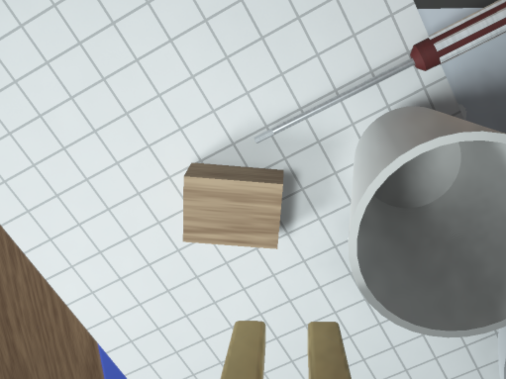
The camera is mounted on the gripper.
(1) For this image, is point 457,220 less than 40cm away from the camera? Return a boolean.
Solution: true
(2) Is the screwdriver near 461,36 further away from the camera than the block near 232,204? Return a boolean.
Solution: false
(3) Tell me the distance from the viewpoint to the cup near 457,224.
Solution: around 23cm
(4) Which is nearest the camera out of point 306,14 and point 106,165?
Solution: point 306,14
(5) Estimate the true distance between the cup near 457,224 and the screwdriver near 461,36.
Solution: around 9cm
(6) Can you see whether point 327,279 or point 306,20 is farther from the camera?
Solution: point 327,279
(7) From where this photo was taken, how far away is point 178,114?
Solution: around 25cm
